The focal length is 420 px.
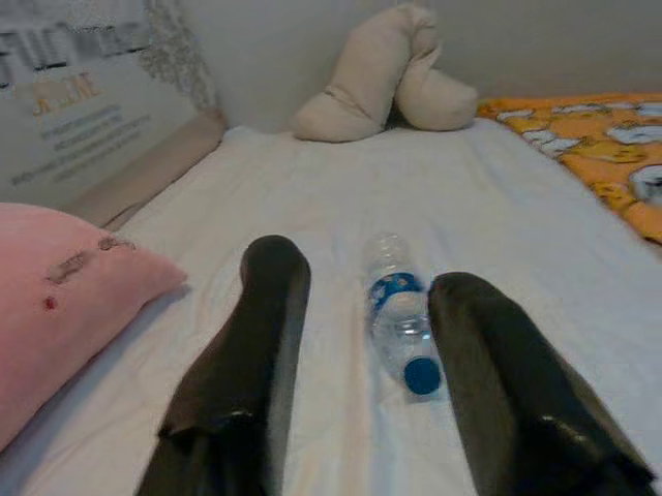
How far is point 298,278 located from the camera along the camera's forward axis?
3.55 inches

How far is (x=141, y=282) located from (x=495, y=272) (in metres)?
0.391

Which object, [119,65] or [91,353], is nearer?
[91,353]

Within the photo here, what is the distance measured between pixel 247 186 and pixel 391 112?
503 mm

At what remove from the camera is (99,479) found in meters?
0.305

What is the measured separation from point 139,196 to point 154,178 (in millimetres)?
77

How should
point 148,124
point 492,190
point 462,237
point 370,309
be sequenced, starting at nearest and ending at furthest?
point 370,309
point 462,237
point 492,190
point 148,124

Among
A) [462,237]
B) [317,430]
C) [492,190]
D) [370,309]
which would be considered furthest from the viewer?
[492,190]

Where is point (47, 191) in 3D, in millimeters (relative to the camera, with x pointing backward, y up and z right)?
(-614, 90, -416)

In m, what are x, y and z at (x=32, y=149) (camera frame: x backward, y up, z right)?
(-0.600, 0.149, -0.427)

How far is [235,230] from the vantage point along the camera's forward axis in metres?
0.655

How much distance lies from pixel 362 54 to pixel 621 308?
85.4 cm

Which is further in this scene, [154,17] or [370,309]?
[154,17]

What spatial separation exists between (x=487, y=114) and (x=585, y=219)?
0.663 metres

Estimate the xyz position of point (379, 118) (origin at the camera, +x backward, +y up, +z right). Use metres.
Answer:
(-1.078, 0.345, 0.120)

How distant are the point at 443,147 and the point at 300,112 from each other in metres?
0.386

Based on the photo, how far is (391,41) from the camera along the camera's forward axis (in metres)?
1.009

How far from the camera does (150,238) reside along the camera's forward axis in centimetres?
65.5

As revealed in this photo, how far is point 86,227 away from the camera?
1.382 feet

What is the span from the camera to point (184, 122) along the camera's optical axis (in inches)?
40.32

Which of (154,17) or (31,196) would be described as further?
(154,17)

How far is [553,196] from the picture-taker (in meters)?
0.658

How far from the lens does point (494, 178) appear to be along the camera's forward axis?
0.750 meters
